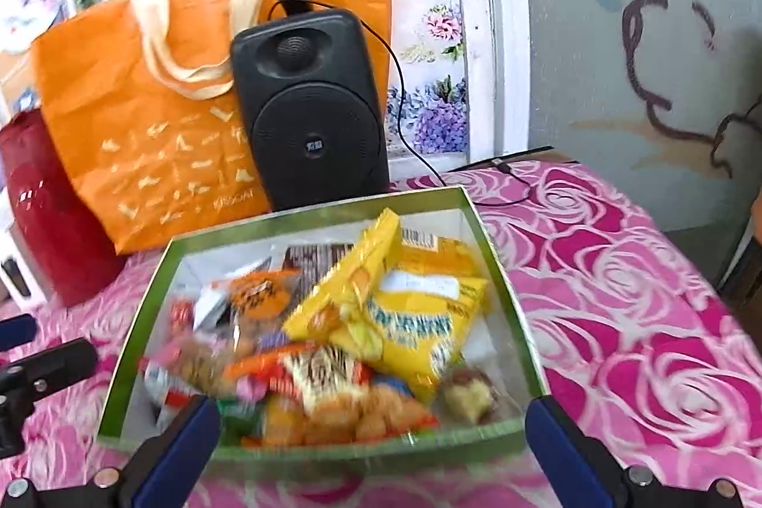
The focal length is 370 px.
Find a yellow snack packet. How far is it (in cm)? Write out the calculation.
Location: (335, 302)
Edges: (306, 340), (399, 233)
Apparent size = √((399 - 306)² + (340 - 233)²) = 142 px
Real size ≈ 8.2 cm
Depth = focal length × real size / apparent size = 370 × 8.2 / 142 = 21.4 cm
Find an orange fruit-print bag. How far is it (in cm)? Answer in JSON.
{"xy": [135, 78], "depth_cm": 28.4}
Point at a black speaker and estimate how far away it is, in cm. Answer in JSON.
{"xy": [305, 88], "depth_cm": 26.9}
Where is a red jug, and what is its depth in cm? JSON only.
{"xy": [68, 243], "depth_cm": 36.5}
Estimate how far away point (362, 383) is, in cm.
18.6
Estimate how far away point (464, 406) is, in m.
0.20
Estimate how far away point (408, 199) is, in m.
0.30
